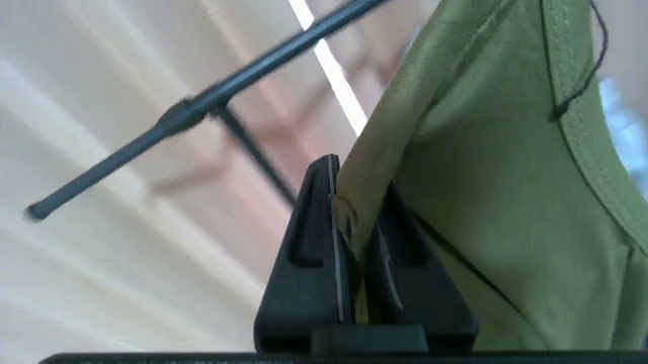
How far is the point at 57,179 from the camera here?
20.30 inches

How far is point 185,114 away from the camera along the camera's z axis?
14.63 inches

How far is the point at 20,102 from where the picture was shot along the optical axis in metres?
0.45

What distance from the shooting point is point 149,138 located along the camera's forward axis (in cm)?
38.0

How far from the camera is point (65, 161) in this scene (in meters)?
0.50

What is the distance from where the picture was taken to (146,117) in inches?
19.42
